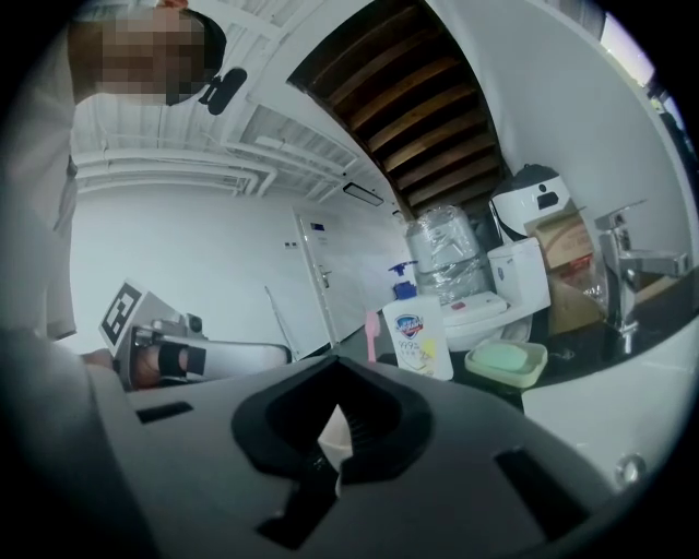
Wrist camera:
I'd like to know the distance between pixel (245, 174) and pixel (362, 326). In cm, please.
About 266.2 cm.
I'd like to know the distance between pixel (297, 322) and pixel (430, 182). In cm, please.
About 227.4 cm.
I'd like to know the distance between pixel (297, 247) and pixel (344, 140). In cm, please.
About 145.0 cm.
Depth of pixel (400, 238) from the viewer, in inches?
About 188.9 in.
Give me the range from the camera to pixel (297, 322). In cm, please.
About 187.9 cm.
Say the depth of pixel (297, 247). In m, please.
About 2.158 m.
